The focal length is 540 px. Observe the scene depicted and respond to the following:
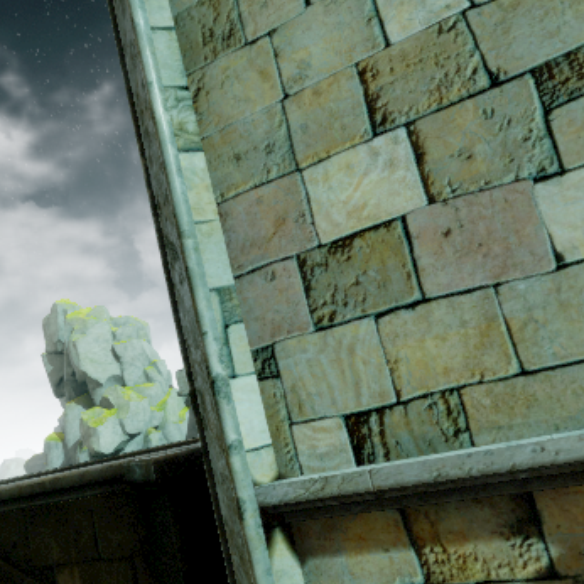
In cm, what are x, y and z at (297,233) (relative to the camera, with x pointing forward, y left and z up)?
(313, -1, 32)

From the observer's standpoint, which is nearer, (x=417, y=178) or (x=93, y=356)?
(x=417, y=178)

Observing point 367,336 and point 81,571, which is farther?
point 81,571

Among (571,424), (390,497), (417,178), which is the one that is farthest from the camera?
(417,178)

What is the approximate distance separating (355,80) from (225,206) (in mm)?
1011

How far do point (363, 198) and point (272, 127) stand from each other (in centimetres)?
73

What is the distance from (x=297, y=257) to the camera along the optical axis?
10.2 feet

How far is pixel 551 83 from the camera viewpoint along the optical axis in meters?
2.78

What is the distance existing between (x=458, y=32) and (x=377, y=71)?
42 centimetres

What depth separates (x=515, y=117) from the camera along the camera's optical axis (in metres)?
2.81

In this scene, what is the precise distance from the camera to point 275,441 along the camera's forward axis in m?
3.04

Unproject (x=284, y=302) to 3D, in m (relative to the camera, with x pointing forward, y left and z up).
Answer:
(3.11, 0.06, -0.07)

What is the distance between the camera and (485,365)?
107 inches

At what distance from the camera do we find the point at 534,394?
2.64 metres

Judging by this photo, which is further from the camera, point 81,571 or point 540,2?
point 81,571

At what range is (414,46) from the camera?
9.92ft

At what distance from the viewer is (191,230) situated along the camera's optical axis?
125 inches

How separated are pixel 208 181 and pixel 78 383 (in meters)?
48.3

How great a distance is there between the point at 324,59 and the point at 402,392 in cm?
191

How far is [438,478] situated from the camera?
261 cm

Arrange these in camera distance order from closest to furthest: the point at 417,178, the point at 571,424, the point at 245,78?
the point at 571,424 → the point at 417,178 → the point at 245,78

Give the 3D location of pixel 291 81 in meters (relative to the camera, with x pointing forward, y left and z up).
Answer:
(3.25, 0.03, 1.22)

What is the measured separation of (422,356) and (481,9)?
177 centimetres
